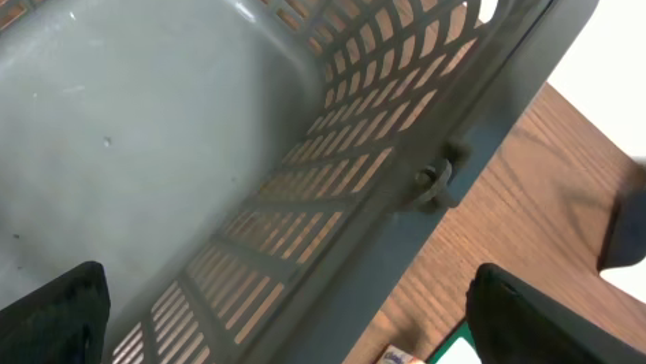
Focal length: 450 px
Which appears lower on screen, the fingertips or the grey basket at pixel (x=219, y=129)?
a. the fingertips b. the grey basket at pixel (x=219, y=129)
a

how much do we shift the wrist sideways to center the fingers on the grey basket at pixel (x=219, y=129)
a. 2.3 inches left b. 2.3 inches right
a

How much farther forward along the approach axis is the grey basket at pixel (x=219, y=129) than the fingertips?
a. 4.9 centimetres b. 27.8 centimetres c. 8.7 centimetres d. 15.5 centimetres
b

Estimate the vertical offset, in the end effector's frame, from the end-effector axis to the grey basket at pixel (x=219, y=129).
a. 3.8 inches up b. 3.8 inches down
b

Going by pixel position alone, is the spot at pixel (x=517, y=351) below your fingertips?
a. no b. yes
b

